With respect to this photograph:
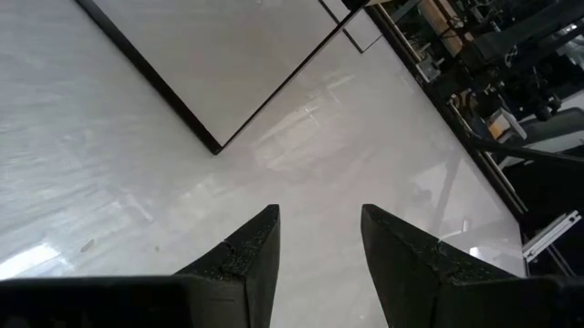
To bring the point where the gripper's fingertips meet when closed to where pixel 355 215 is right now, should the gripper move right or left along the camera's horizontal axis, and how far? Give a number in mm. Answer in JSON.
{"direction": "right", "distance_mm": 52}

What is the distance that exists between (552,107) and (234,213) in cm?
176.6

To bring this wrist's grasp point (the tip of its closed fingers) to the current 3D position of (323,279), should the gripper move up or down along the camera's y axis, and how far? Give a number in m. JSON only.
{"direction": "down", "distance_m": 0.071}

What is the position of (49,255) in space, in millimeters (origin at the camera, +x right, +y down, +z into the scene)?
(-112, 41, 134)

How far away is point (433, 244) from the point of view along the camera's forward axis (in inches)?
2.84

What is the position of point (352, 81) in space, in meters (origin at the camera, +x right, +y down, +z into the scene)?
(0.087, -0.128, 0.440)

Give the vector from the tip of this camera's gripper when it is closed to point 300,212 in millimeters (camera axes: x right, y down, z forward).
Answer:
(-5, 20, 145)

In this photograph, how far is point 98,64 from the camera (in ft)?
0.626

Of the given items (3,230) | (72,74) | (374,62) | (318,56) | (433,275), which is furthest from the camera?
(374,62)

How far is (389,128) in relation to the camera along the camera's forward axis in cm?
45.2

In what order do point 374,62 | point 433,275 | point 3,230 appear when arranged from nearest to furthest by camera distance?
point 433,275 < point 3,230 < point 374,62

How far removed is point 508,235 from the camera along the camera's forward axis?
58.4 cm

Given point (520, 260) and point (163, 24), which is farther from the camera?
point (520, 260)

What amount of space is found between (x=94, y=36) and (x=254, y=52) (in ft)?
0.490

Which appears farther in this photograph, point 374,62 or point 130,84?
point 374,62

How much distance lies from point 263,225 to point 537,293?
0.205 ft

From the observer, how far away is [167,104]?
0.701 ft

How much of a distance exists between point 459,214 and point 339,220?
29.7cm

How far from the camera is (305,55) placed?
1.254ft

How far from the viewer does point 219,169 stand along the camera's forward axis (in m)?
0.219

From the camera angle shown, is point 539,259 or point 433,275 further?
point 539,259

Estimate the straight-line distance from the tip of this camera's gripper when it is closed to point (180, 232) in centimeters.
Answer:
10.7

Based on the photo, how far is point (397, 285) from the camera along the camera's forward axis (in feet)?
0.254

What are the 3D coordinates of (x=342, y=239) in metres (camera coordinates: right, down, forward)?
(0.045, 0.067, 0.274)

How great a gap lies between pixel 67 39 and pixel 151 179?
0.104 metres

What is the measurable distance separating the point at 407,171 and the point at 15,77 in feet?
1.358

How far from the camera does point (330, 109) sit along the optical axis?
0.363m
